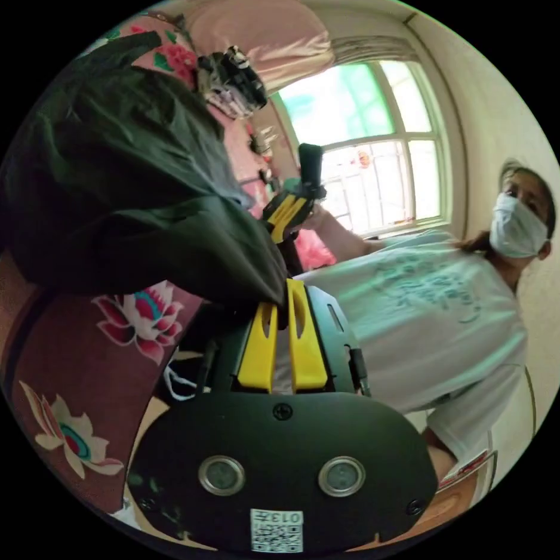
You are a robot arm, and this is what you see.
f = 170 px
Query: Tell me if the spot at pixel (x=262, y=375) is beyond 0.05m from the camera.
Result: yep
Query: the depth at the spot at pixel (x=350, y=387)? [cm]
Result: ~6cm
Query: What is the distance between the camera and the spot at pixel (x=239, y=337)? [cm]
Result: ~8cm
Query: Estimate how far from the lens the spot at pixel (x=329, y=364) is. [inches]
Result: ~3in
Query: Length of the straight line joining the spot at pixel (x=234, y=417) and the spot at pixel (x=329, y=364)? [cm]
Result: ~4cm
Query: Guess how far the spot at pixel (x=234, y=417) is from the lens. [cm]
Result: ~4cm
